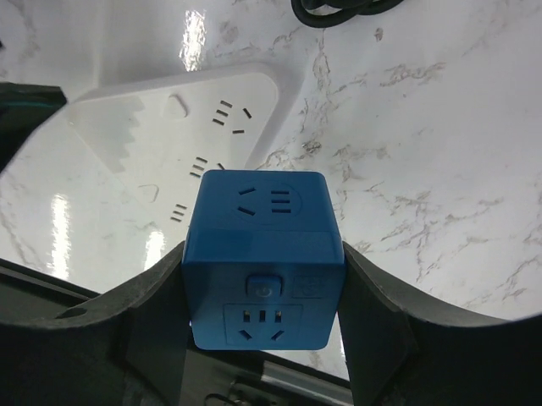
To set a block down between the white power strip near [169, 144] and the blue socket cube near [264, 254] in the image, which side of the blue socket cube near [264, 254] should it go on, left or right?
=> left
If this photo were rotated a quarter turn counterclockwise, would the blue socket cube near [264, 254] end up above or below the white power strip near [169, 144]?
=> above
